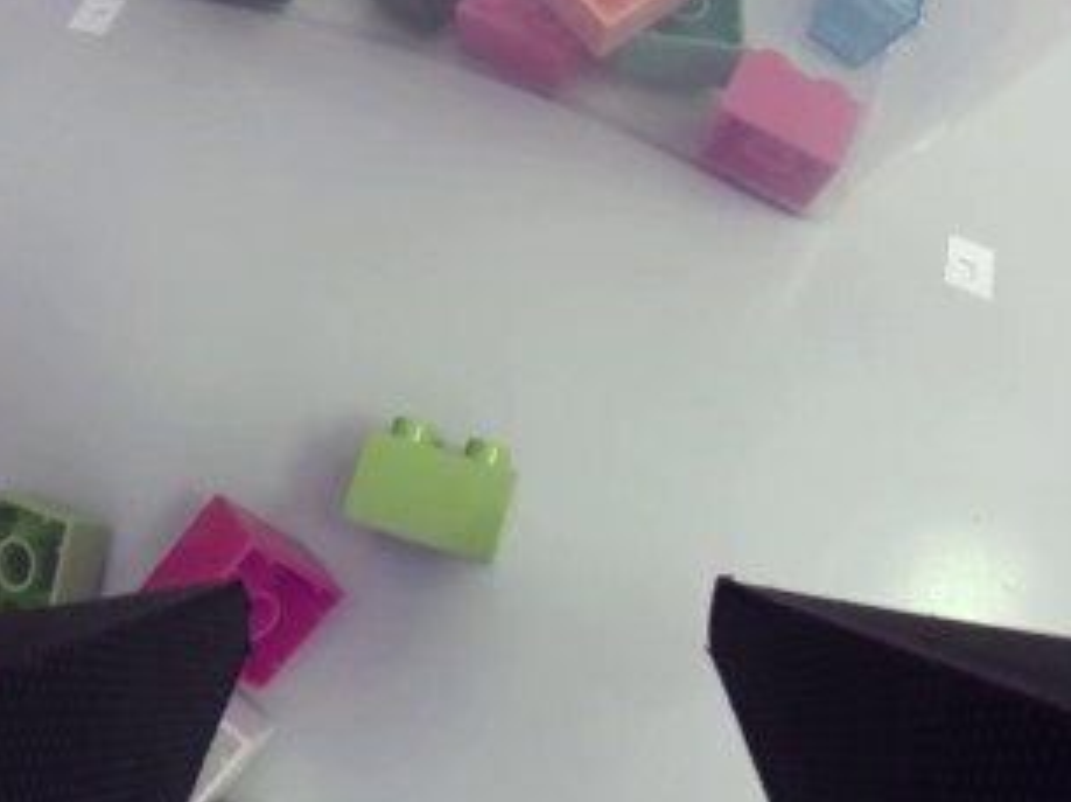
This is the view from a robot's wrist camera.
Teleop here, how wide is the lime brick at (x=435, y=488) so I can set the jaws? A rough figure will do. I'd say 2 centimeters.
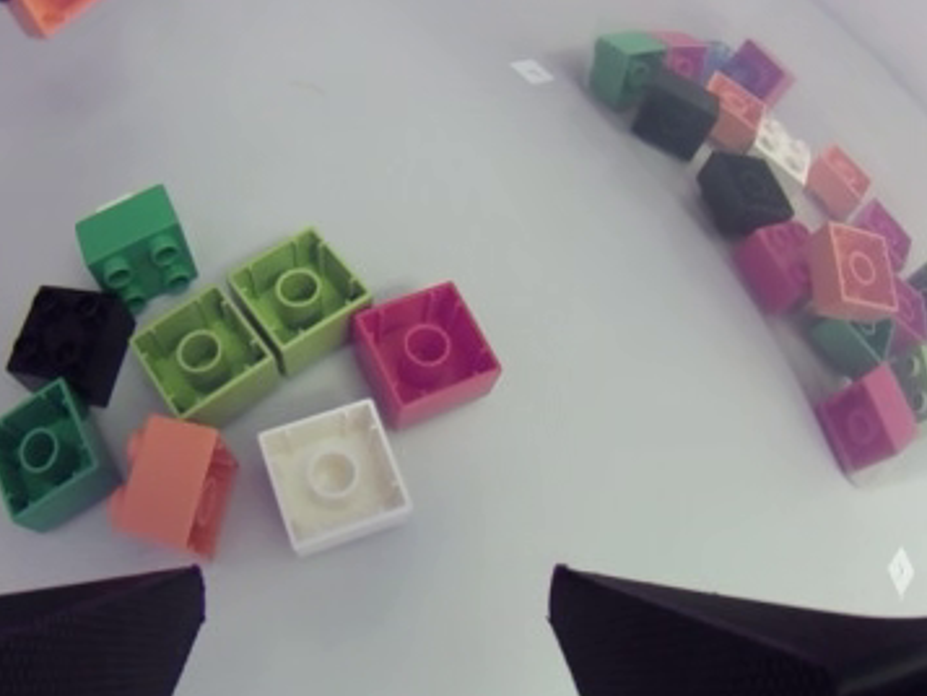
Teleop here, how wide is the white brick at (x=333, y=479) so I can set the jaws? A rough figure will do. I'd say 3 centimeters.
